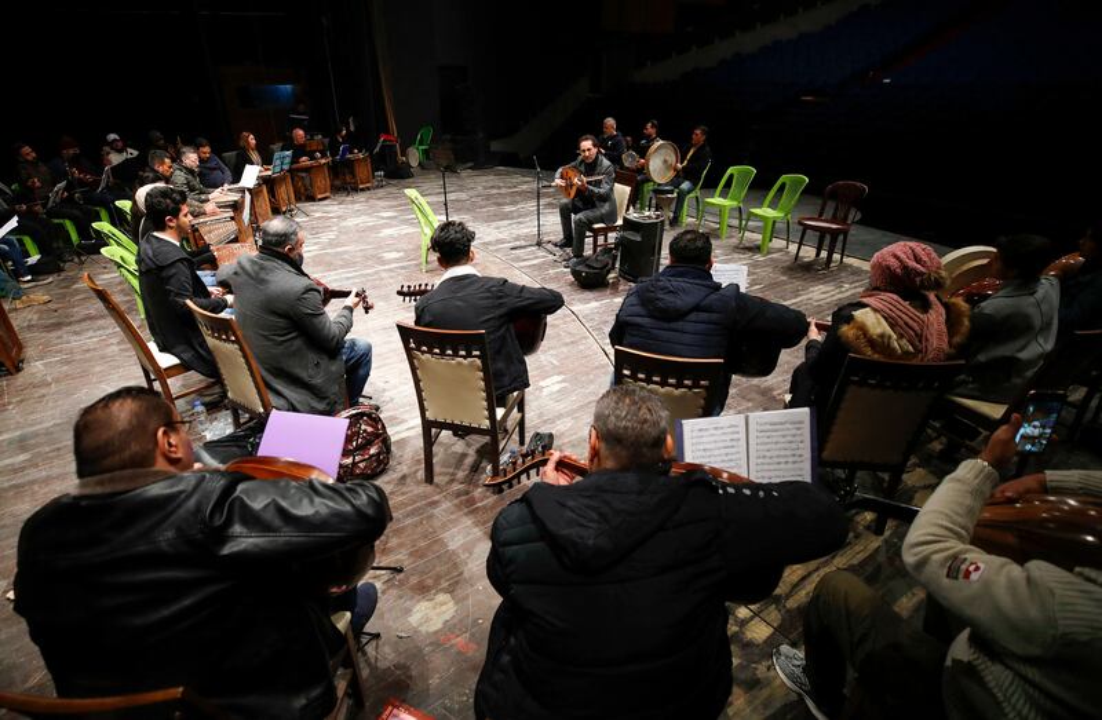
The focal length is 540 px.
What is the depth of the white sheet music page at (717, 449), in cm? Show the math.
Endpoints: (676, 445), (747, 445)
Actual span ≈ 23.8 cm
Span in pixels = 747 - 676 = 71 px
Depth = focal length · actual span / span in pixels = 540 · 23.8 / 71 = 181.0 cm
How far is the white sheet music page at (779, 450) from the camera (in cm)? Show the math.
Endpoints: (779, 410), (779, 482)
Actual span ≈ 24.2 cm
Span in pixels = 482 - 410 = 72 px
Depth = focal length · actual span / span in pixels = 540 · 24.2 / 72 = 181.5 cm
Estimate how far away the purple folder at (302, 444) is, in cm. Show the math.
Endpoints: (265, 425), (343, 450)
Actual span ≈ 27.5 cm
Span in pixels = √((343 - 265)² + (450 - 425)²) = 82 px
Depth = focal length · actual span / span in pixels = 540 · 27.5 / 82 = 181.1 cm
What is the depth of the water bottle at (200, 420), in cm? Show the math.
Endpoints: (197, 397), (201, 443)
Actual span ≈ 30.1 cm
Span in pixels = √((201 - 197)² + (443 - 397)²) = 46 px
Depth = focal length · actual span / span in pixels = 540 · 30.1 / 46 = 353.3 cm
